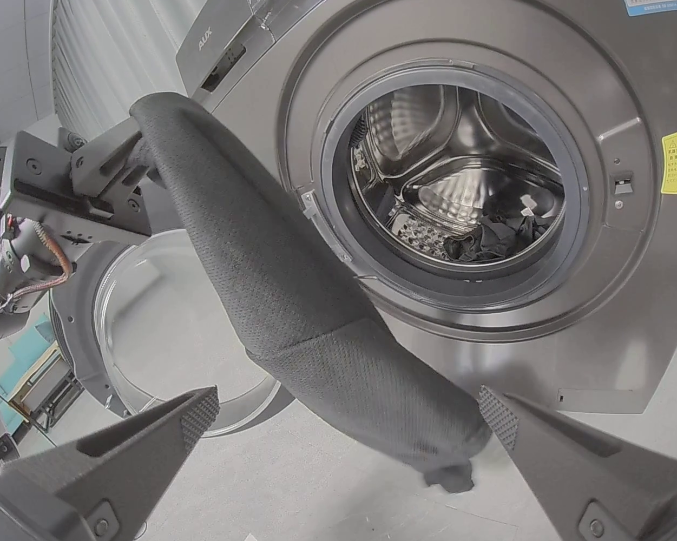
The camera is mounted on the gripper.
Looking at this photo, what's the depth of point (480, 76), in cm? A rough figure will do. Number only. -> 18
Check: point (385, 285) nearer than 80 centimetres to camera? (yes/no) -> yes
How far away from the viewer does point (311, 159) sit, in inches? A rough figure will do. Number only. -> 14
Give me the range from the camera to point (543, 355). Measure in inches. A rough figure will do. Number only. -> 14
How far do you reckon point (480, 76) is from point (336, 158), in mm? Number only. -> 196
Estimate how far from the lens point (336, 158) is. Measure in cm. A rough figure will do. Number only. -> 34
